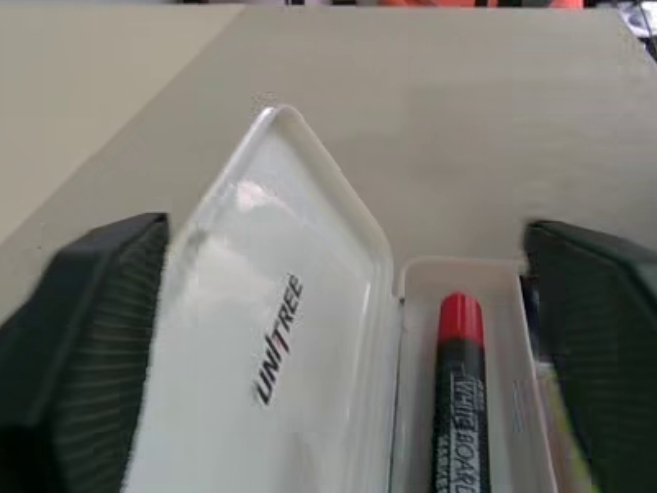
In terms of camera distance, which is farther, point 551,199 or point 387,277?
point 551,199

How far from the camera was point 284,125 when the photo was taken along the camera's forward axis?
0.751 feet

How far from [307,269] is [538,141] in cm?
25.0

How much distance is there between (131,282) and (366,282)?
165 mm

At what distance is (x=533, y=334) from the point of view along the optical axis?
0.809 feet

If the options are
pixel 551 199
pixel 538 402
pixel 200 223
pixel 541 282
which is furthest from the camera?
pixel 551 199

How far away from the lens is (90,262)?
76 millimetres

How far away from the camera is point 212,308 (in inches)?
6.08

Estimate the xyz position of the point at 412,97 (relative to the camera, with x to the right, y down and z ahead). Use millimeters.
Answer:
(61, -110, 470)

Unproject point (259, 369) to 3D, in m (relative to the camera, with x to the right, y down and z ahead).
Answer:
(-0.018, 0.031, 0.165)

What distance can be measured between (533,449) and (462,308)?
58 mm

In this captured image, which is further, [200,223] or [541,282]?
[200,223]

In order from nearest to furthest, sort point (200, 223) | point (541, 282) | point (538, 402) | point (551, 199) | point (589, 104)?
point (541, 282), point (200, 223), point (538, 402), point (551, 199), point (589, 104)

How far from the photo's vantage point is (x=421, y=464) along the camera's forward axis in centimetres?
19.9

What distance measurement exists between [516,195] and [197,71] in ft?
1.015

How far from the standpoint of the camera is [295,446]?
169mm

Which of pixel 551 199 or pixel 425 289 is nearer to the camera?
pixel 425 289

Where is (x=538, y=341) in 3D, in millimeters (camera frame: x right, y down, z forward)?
(77, 35, 244)

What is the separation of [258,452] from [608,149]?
32.3 centimetres

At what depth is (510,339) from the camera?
0.244 m

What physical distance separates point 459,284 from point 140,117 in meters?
0.289

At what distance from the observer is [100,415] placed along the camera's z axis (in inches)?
2.77

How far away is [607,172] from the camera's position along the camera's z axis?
0.369 m
